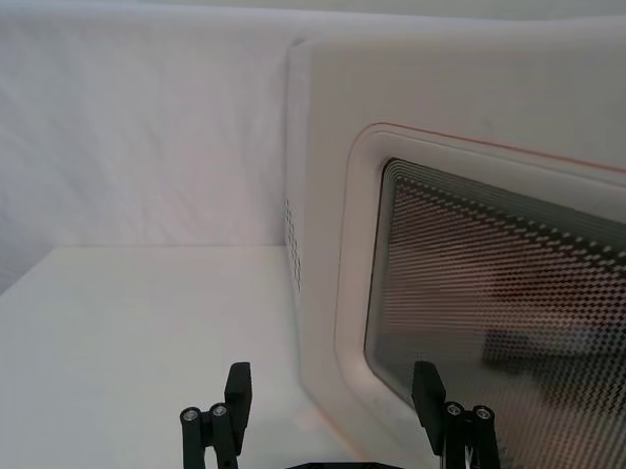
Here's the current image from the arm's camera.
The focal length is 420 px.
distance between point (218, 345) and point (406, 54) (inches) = 12.2
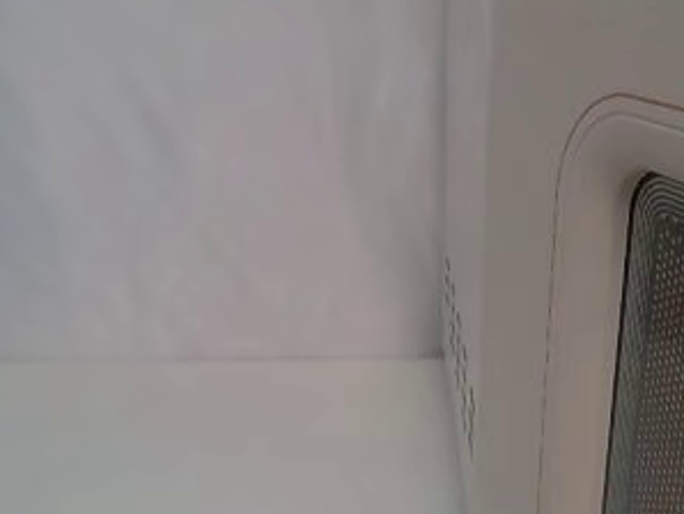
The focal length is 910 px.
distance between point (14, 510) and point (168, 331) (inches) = 6.3
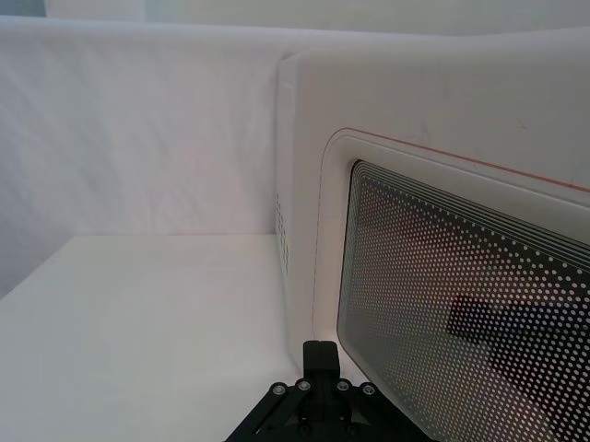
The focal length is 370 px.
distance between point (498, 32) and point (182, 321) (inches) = 26.5
